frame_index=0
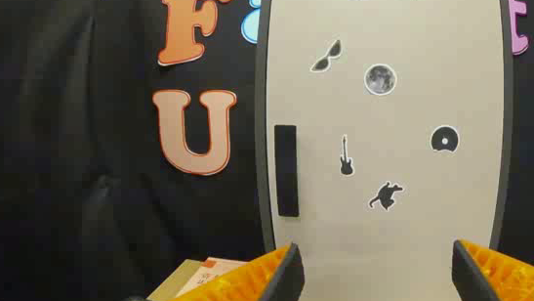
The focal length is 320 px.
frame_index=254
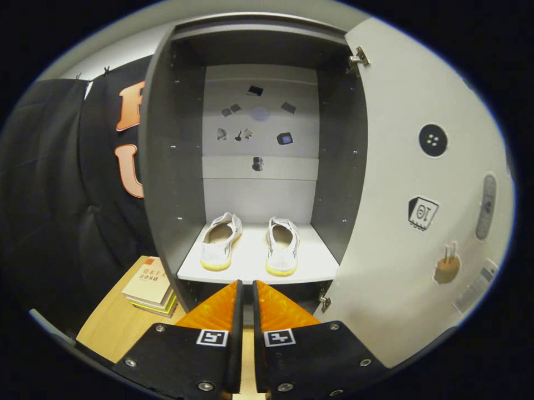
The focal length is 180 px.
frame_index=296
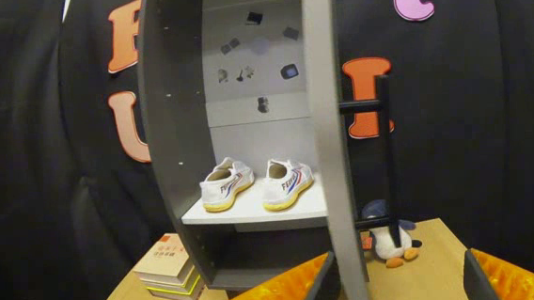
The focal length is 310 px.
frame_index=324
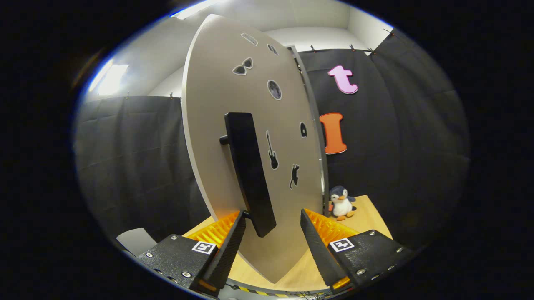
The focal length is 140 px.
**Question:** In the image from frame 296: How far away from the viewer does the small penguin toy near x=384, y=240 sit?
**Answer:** 78.0 cm.

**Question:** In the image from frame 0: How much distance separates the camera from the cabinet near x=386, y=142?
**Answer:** 41.3 cm.

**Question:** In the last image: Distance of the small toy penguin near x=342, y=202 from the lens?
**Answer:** 60.6 cm.

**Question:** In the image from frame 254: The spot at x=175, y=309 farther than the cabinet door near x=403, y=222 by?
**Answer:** 29.0 cm.

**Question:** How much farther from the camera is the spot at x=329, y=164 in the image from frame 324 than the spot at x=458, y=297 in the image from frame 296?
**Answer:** 28.4 cm.

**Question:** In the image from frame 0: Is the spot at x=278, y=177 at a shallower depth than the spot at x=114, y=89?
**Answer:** Yep.

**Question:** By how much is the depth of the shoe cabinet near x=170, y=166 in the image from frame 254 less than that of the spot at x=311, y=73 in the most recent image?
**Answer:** 42.8 cm.

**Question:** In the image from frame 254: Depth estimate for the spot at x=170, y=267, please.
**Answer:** 29.3 cm.

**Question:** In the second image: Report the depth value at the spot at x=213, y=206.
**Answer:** 55.4 cm.

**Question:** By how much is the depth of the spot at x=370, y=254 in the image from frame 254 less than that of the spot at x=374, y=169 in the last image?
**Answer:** 47.6 cm.

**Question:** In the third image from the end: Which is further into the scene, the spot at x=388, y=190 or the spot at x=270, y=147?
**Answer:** The spot at x=270, y=147.

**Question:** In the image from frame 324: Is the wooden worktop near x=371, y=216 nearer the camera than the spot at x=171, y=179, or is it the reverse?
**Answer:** The wooden worktop near x=371, y=216.

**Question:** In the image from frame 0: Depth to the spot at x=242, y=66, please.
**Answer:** 92.2 cm.

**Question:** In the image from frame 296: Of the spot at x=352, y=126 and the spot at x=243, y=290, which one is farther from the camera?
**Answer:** The spot at x=352, y=126.

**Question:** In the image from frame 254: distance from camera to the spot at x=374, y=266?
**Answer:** 21.4 cm.

